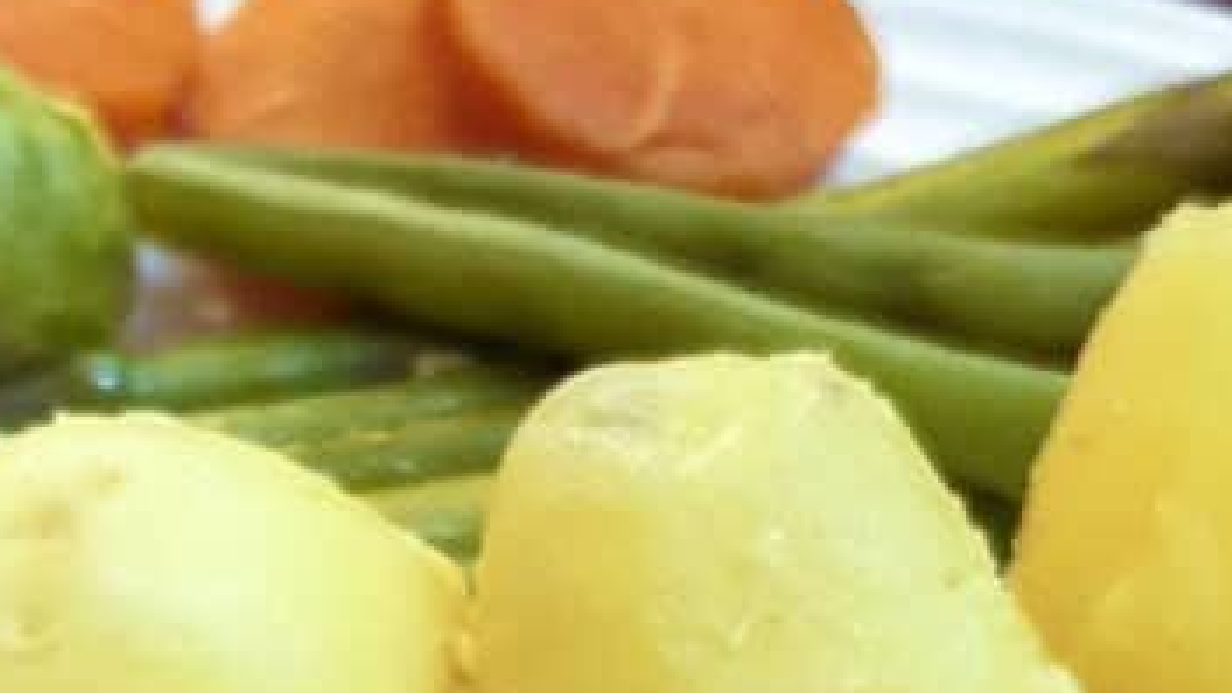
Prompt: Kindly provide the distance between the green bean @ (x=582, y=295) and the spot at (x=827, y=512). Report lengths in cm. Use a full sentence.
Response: The estimated distance from the spot at (x=827, y=512) to the green bean @ (x=582, y=295) is 6.9 cm.

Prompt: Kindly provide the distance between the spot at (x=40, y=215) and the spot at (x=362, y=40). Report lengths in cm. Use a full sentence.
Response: The estimated distance from the spot at (x=362, y=40) to the spot at (x=40, y=215) is 4.0 cm.

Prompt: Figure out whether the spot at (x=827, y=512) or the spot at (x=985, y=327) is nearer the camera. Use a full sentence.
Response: Weighing the spot at (x=985, y=327) against the spot at (x=827, y=512) for camera distance, the nearer is the spot at (x=827, y=512).

